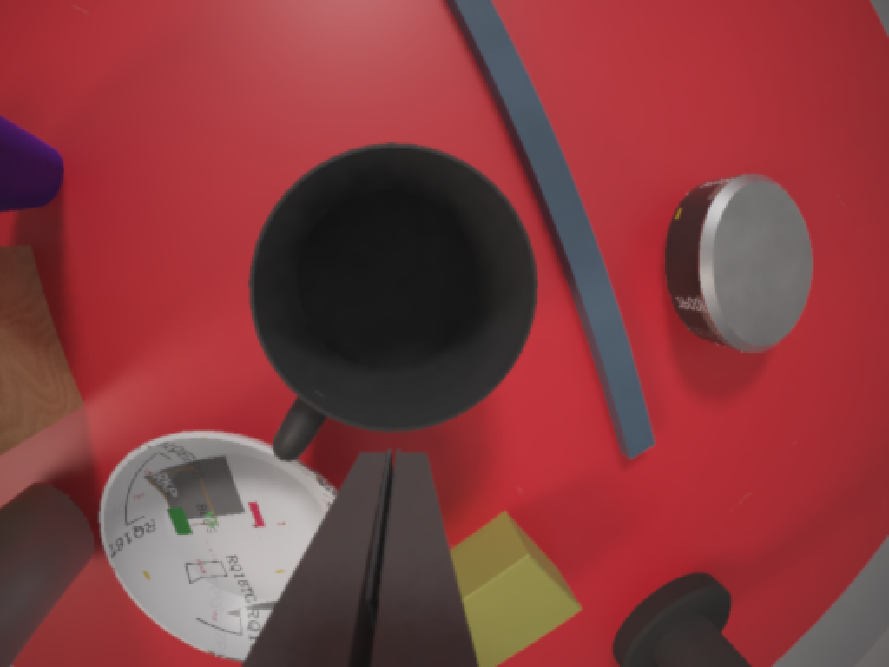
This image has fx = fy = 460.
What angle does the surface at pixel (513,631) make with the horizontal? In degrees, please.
0°.
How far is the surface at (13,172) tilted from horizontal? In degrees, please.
83°.
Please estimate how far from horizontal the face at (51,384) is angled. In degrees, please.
90°.
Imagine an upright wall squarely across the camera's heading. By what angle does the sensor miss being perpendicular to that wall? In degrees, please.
13°.
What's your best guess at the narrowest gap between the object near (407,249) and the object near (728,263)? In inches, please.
3.6 in.
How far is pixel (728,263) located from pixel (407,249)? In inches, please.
5.4 in.
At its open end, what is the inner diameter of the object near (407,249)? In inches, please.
2.8 in.
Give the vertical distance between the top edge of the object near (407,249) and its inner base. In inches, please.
2.5 in.
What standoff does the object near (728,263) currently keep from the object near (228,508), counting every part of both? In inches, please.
6.6 in.
